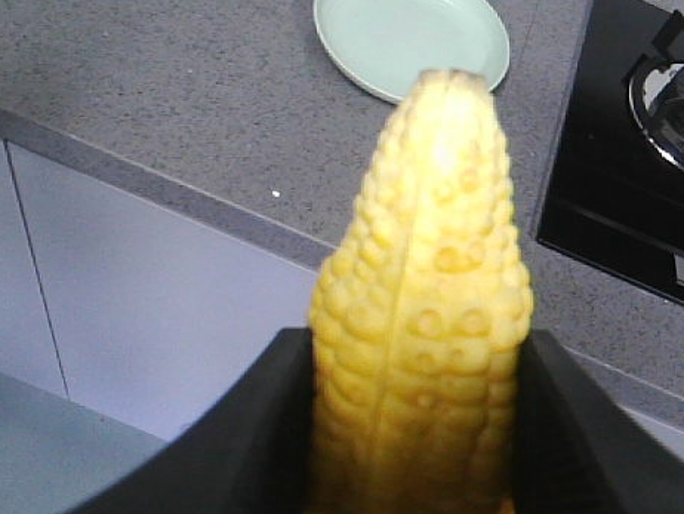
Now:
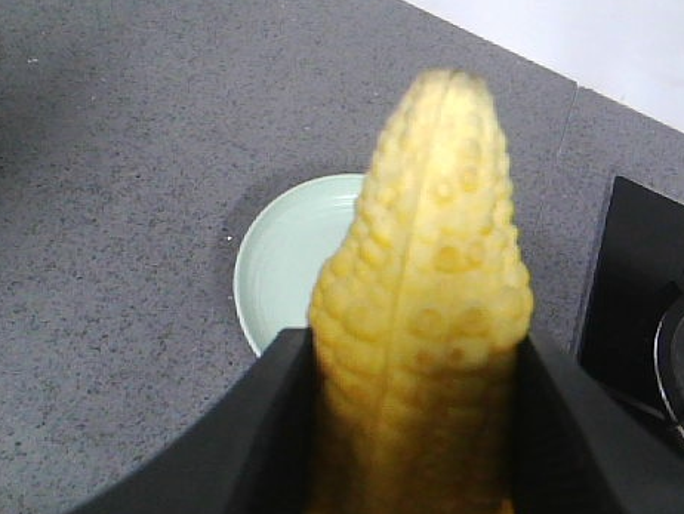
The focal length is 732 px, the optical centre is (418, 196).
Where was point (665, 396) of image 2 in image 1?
[638, 118]
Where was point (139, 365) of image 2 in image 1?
[249, 71]
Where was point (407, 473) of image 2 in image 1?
moved
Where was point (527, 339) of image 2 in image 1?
on the gripper
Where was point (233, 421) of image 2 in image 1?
on the gripper
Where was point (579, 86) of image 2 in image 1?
out of view
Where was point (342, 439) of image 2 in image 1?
moved
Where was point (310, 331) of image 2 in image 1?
on the gripper
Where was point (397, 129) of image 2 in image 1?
moved
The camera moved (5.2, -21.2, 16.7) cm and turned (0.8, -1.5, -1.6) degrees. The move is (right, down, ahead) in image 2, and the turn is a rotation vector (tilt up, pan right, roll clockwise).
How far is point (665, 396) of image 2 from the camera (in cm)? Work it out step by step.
In image 1: (638, 118)
Lens distortion: small
Corrected for the turn = (638, 118) rotated by (-0.8, 1.5, 1.6) degrees = (661, 134)
Parallax in y = 134 - 396 = -262 px
Pixels from centre = 134 - 196 = -62 px
Depth = (focal length × move down - pixels from centre × move ahead) / parallax = (732 × (-21.2) - (-62) × 16.7) / (-262) = (-15518.4 - (-1035.4)) / (-262) = -14483 / (-262) = 55.3 cm
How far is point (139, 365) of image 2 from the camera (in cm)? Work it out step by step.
In image 1: (249, 71)
Lens distortion: small
Corrected for the turn = (249, 71) rotated by (-0.8, 1.5, 1.6) degrees = (273, 78)
Parallax in y = 78 - 365 = -287 px
Pixels from centre = 78 - 196 = -118 px
Depth = (focal length × move down - pixels from centre × move ahead) / parallax = (732 × (-21.2) - (-118) × 16.7) / (-287) = (-15518.4 - (-1970.6)) / (-287) = -13547.8 / (-287) = 47.2 cm
